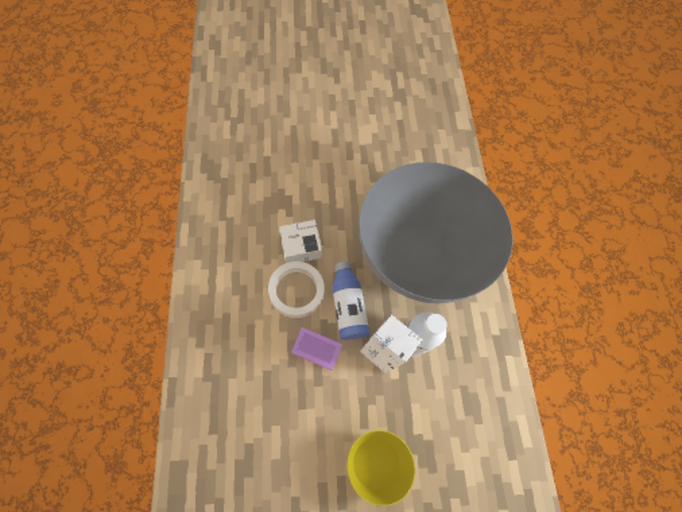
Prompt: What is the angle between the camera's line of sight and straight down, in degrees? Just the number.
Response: 22

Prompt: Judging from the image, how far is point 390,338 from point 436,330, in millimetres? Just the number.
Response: 73

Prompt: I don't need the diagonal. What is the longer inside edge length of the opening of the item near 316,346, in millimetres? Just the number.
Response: 61

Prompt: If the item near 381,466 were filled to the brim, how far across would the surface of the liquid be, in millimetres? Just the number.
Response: 100

